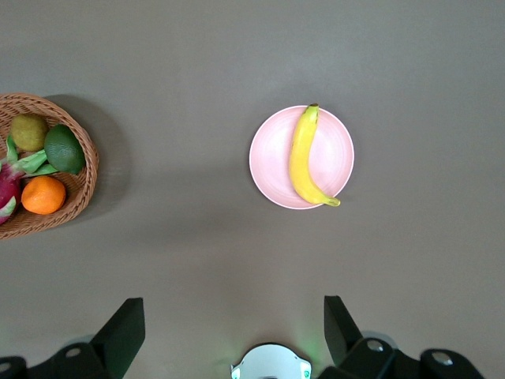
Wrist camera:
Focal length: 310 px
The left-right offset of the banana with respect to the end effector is 109 millimetres to the right.
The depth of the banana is 578 millimetres.
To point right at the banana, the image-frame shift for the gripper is up.
